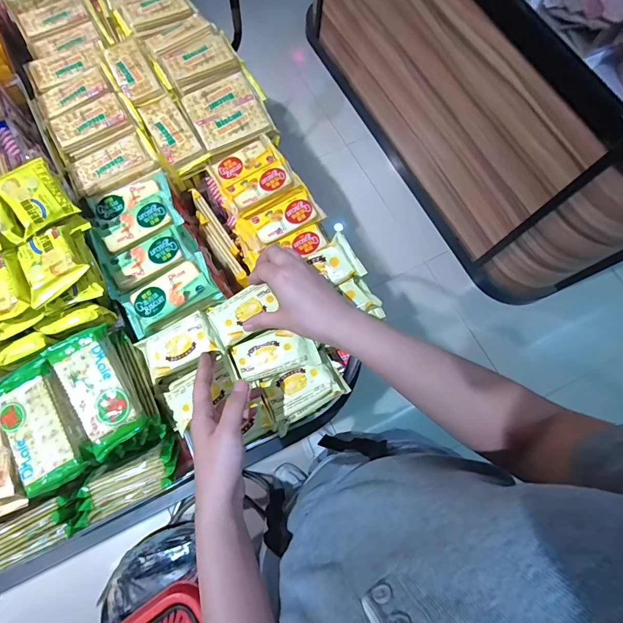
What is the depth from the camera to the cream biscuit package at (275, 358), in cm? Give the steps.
Edges: (235, 366), (314, 342)
Real size across the line of sight ≈ 10.2 cm
Size in pixels = √((314 − 235)² + (366 − 342)²) = 83 px
Focal length ≈ 380 px
Depth = focal length × real size / size in pixels = 380 × 10.2 / 83 = 46.7 cm
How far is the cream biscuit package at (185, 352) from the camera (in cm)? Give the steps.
Edges: (146, 362), (214, 328)
Real size across the line of sight ≈ 8.9 cm
Size in pixels = √((214 − 146)² + (362 − 328)²) = 76 px
Depth = focal length × real size / size in pixels = 380 × 8.9 / 76 = 44.5 cm
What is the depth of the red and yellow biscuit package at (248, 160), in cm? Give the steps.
Edges: (212, 177), (274, 145)
Real size across the line of sight ≈ 10.3 cm
Size in pixels = √((274 − 212)² + (177 − 145)²) = 70 px
Depth = focal length × real size / size in pixels = 380 × 10.3 / 70 = 55.9 cm
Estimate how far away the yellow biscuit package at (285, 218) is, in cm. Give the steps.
Edges: (238, 239), (315, 201)
Real size across the line of sight ≈ 11.9 cm
Size in pixels = √((315 − 238)² + (239 − 201)²) = 86 px
Depth = focal length × real size / size in pixels = 380 × 11.9 / 86 = 52.6 cm
